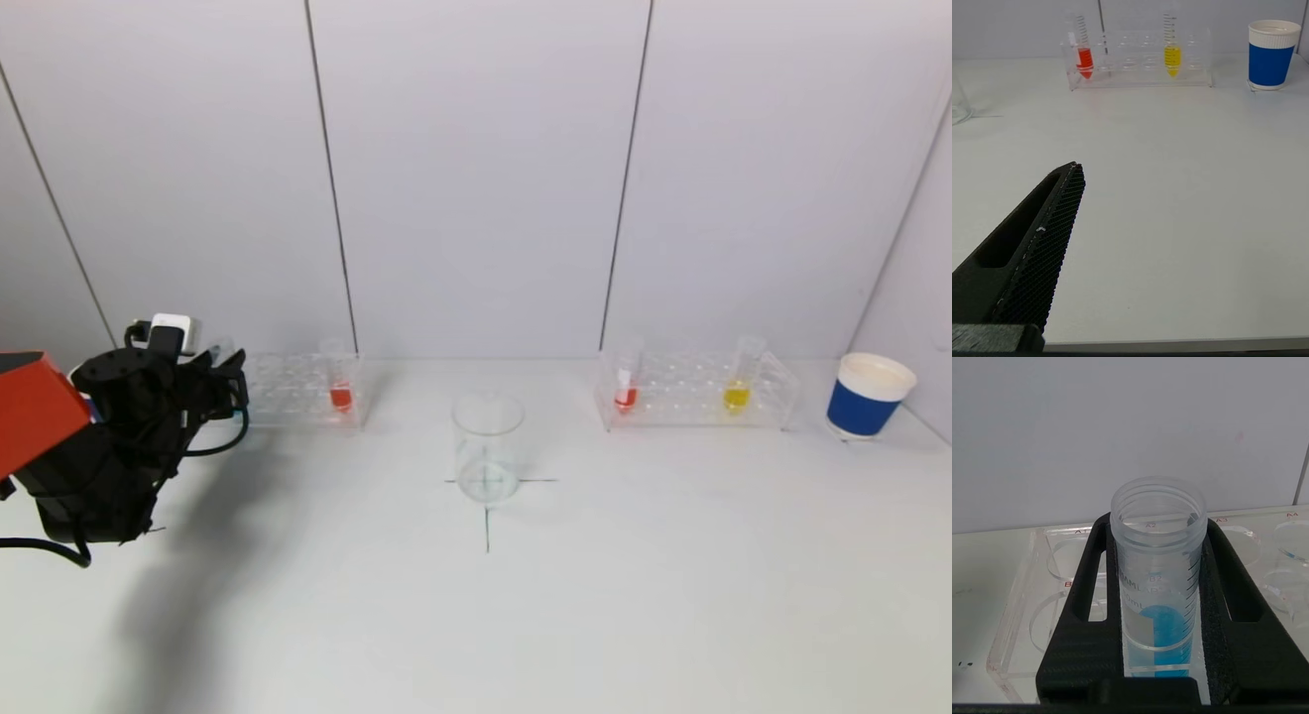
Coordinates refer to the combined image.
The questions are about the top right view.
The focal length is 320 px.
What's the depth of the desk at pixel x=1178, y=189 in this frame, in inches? 12.9 in.
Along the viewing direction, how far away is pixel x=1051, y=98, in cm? 53.6 cm.
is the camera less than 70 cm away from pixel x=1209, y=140 Yes.
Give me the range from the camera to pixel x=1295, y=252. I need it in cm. 24.5 cm.
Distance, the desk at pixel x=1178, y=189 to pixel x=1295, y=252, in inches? 5.0 in.
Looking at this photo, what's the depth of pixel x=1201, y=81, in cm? 53.1 cm.
